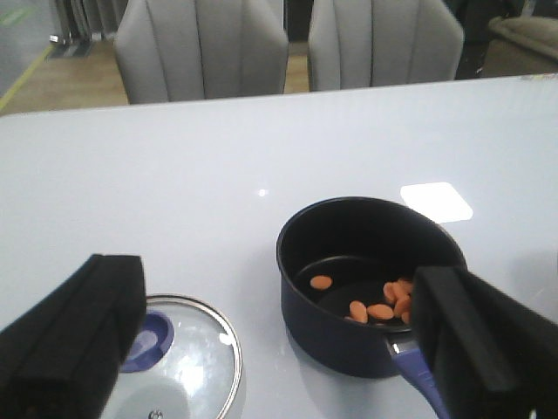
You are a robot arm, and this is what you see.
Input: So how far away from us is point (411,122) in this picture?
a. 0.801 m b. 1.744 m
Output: a.
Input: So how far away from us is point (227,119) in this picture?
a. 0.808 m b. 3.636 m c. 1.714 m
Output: a.
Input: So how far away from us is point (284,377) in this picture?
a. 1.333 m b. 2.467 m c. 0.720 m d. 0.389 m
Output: d.
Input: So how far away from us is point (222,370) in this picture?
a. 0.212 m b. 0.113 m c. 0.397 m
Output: c.
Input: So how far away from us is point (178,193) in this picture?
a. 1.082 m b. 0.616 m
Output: b.
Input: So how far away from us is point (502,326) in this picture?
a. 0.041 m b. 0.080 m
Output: b.
